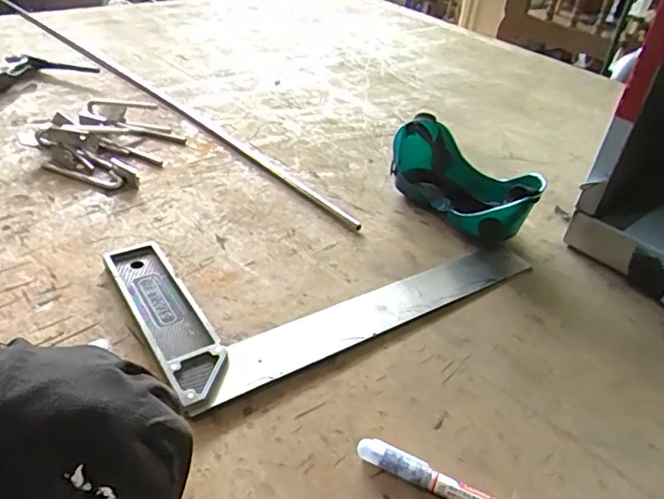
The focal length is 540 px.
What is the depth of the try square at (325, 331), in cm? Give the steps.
Edges: (178, 398), (513, 251)
Real size ≈ 33.4 cm
Apparent size = √((513 - 178)² + (398 - 251)²) = 366 px
Depth = focal length · real size / apparent size = 540 · 33.4 / 366 = 49.3 cm
